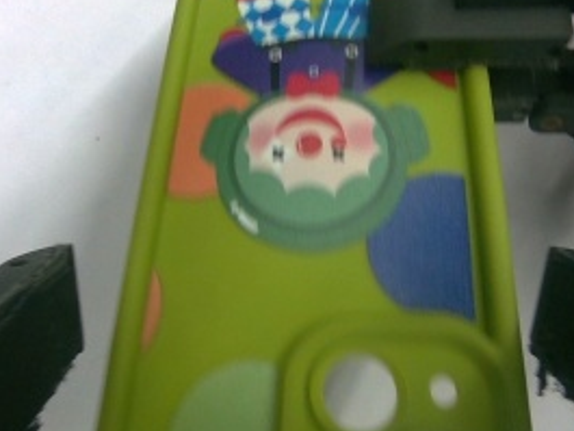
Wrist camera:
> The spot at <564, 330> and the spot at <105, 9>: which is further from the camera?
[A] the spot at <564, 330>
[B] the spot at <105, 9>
[B] the spot at <105, 9>
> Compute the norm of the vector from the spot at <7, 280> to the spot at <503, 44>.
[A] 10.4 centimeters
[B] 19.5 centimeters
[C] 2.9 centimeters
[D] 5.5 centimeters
[A] 10.4 centimeters
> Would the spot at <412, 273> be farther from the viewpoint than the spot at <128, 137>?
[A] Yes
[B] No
[B] No
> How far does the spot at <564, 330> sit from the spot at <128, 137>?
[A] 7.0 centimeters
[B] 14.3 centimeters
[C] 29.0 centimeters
[B] 14.3 centimeters
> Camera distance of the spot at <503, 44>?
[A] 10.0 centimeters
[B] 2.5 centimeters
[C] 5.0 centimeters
[A] 10.0 centimeters
